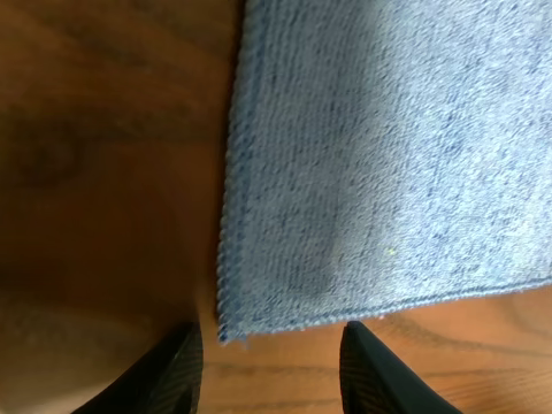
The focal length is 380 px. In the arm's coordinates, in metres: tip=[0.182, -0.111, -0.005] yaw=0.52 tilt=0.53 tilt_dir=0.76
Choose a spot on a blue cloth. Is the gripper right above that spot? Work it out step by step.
Blue cloth: pixel (429, 160)
Spot straight below the gripper: (248, 322)
Error right in the image ≈ 0.064 m
Error up in the image ≈ 0.039 m
Image right, in the arm's axes = (cos(yaw), sin(yaw)) = (cos(0.52), sin(0.52)) = (0.868, 0.497)
Image up, in the arm's axes = (-sin(yaw), cos(yaw)) = (-0.497, 0.868)
Move = error right × image right + error up × image up = 0.064 × (0.868, 0.497) + 0.039 × (-0.497, 0.868) = (0.036, 0.066) m
New position = tip + move = (0.182, -0.111) + (0.036, 0.066) = (0.218, -0.045) m
Distance to move = √(0.036² + 0.066²) = 0.075 m
Lined up (within 0.02 m)? 0.075 ≥ 0.02, so no
